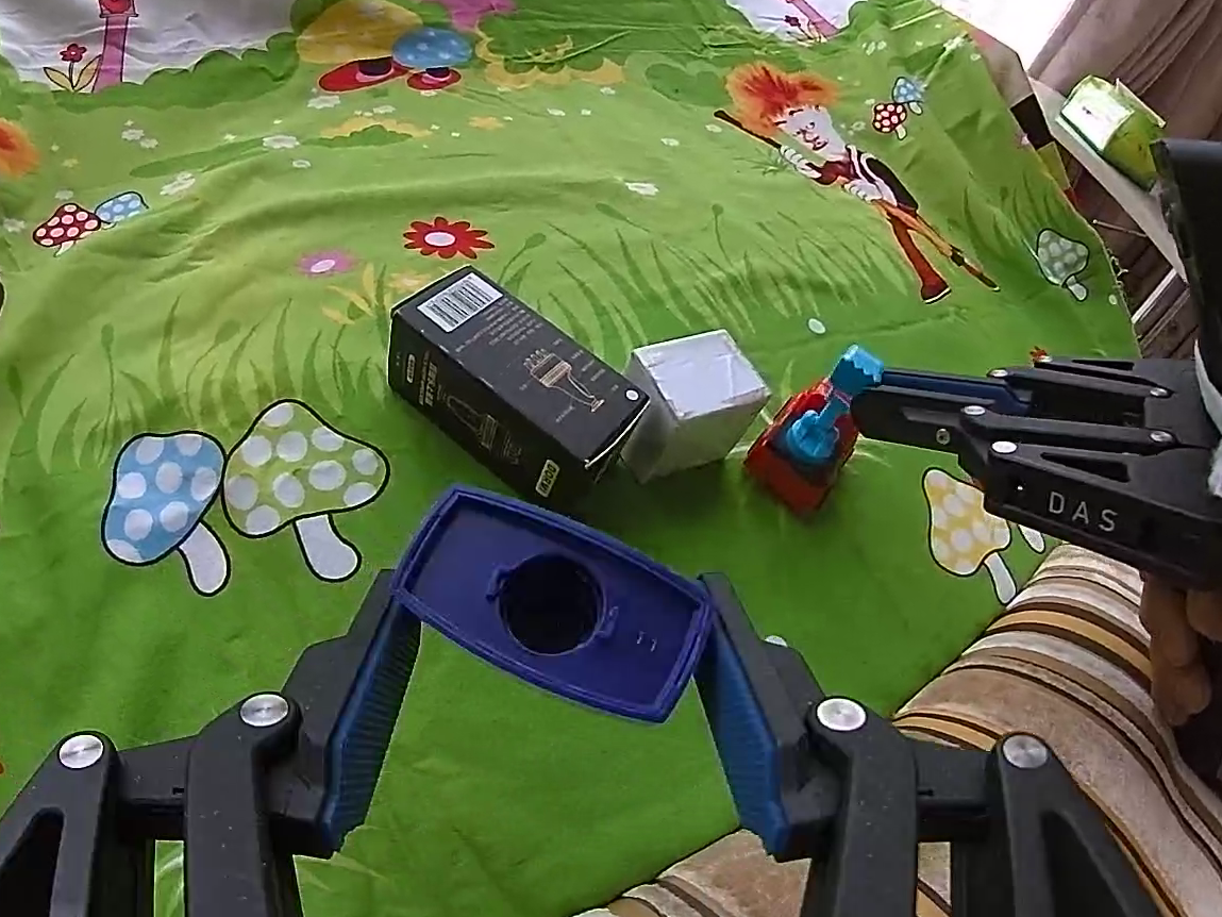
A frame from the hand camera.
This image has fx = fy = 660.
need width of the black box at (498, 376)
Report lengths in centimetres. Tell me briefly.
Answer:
Edge to edge, the black box at (498, 376) spans 5.2 centimetres.
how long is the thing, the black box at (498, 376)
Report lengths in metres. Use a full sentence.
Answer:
Based on the photo, the length of the black box at (498, 376) is estimated at 0.087 metres.
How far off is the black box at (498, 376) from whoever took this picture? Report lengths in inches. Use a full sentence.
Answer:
The camera sees the black box at (498, 376) at a depth of 8.1 inches.
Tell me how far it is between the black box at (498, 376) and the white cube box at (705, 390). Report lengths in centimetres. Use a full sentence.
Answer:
Taking depth into account, the black box at (498, 376) and the white cube box at (705, 390) are 7.1 centimetres apart.
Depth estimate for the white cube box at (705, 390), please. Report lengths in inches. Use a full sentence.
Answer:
The camera is separated from the white cube box at (705, 390) by 8.7 inches.
